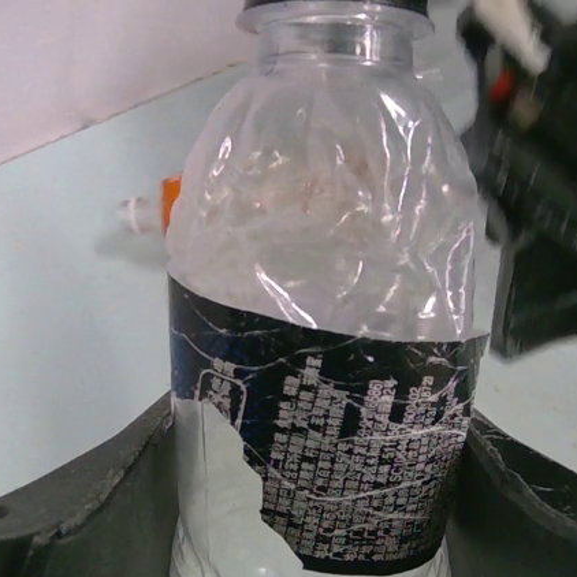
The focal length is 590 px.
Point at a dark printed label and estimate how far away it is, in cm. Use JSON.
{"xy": [346, 406], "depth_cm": 8.7}
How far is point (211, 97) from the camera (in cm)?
63.8
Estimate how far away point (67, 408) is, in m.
0.442
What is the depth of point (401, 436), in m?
0.091
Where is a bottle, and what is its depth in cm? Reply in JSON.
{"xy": [330, 347], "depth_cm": 8.4}
